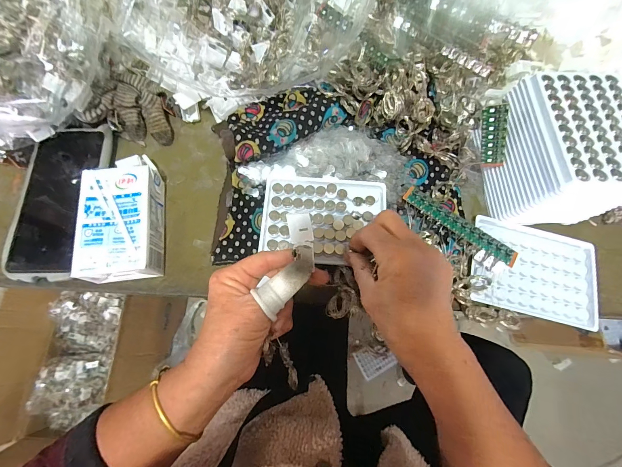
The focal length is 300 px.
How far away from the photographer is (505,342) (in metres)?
0.985

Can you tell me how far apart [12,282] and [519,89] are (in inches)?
21.61

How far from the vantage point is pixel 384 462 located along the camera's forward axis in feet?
0.996

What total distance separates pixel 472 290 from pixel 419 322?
0.122 meters

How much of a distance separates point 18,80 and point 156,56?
0.142 meters

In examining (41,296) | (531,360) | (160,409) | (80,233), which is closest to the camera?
(160,409)

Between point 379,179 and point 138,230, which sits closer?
point 138,230

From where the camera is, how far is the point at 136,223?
286 mm

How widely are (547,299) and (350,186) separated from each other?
0.233 m

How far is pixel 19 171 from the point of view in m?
0.336

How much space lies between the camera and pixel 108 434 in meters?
0.227

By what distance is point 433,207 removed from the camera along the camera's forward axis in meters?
0.325

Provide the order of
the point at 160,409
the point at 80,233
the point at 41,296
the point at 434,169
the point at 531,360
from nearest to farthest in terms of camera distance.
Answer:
the point at 160,409 → the point at 80,233 → the point at 434,169 → the point at 41,296 → the point at 531,360

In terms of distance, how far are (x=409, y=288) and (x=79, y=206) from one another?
305 mm

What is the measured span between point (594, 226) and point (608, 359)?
0.964m

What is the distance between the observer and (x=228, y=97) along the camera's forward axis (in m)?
0.363

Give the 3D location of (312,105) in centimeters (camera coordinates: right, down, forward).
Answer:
(0.2, -14.1, 33.5)

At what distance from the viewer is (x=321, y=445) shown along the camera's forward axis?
0.317 meters

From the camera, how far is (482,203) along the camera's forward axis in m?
0.349

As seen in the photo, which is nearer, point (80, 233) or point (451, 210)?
point (80, 233)

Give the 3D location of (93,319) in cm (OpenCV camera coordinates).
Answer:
(-55.9, 22.1, 78.1)

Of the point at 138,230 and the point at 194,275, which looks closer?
the point at 138,230

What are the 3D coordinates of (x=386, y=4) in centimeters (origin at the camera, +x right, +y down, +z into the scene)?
(8.5, -25.8, 34.1)
